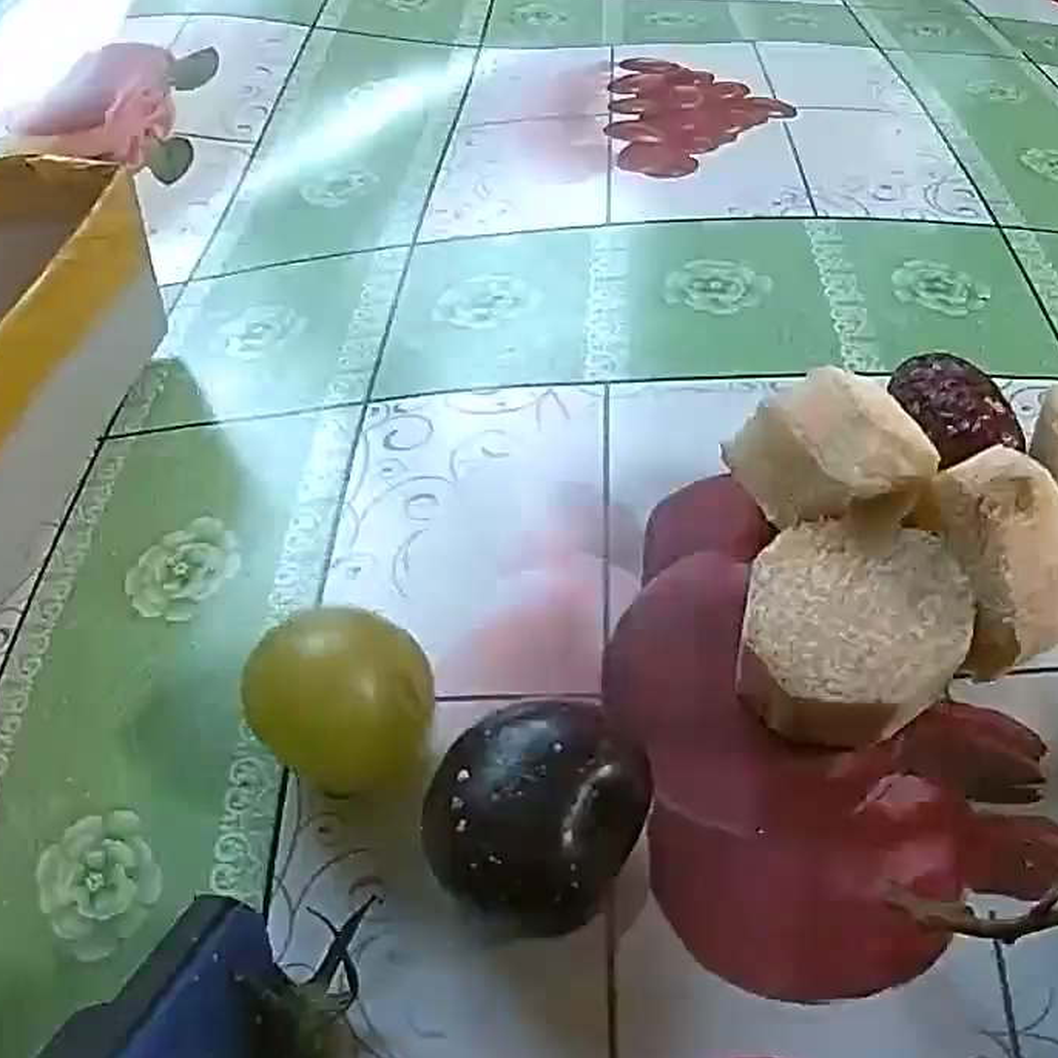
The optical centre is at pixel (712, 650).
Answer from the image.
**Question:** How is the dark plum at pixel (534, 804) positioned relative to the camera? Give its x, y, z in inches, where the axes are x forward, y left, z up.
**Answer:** (4.0, 0.6, -0.8)

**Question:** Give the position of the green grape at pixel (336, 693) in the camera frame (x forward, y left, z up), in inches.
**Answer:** (4.5, 1.7, -0.3)

